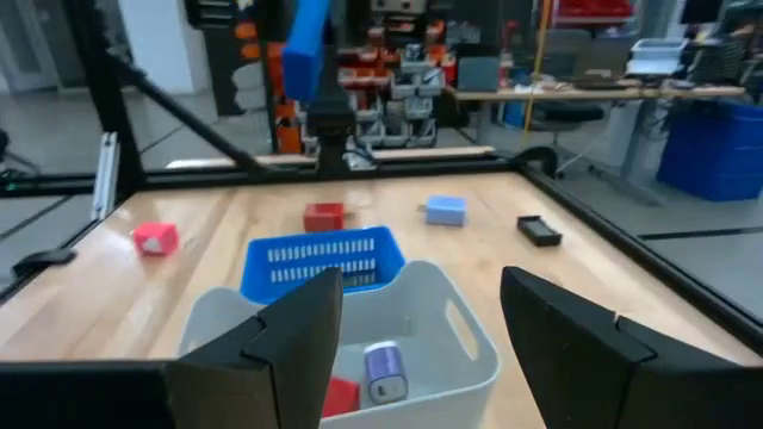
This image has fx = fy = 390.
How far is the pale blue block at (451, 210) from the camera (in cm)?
55.0
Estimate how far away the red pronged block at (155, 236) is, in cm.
49.1
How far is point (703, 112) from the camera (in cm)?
256.4
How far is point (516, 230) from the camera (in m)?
0.54
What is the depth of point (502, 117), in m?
3.77
